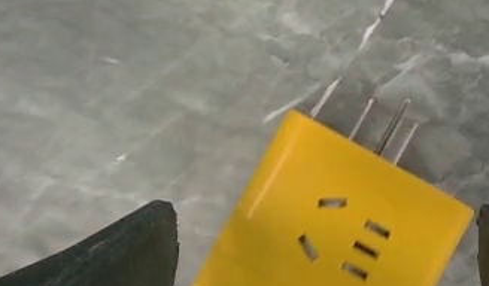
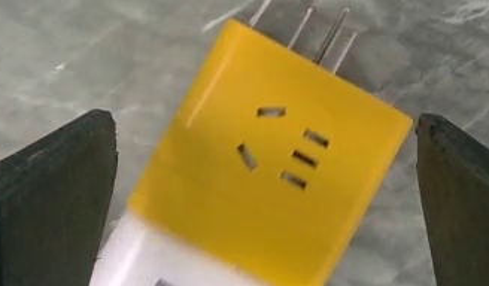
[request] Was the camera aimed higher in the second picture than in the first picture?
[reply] no
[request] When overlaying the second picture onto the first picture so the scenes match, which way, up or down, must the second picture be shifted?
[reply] down
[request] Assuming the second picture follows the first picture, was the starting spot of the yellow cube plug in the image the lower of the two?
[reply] yes
